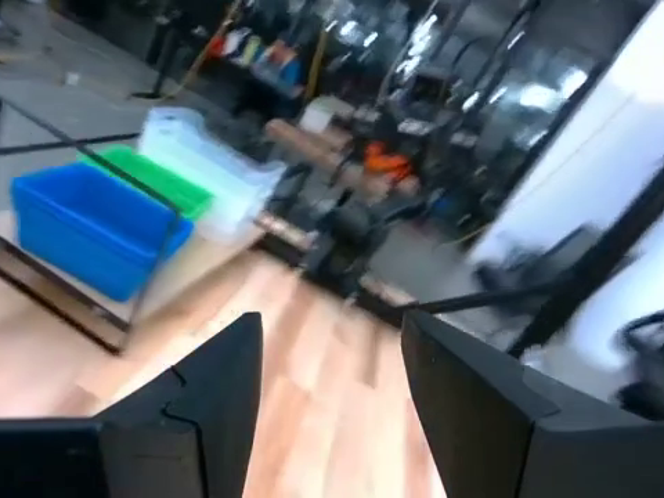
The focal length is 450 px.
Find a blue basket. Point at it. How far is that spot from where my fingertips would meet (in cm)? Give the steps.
Where the fingertips would meet: at (332, 331), depth: about 11.0 cm
Blue basket: at (60, 215), depth: about 41.6 cm
Ahead = object depth - fingertip depth = 41.6 - 11.0 = 30.6 cm
Right of the fingertips: about -22.5 cm
Down from the fingertips: about -5.5 cm
Straight-line distance = sqrt(ahead^2 + right^2 + down^2) = sqrt(30.6^2 + (-22.5)^2 + (-5.5)^2) = 38.4 cm
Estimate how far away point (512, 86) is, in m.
3.964
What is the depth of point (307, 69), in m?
4.487
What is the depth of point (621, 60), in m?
3.594
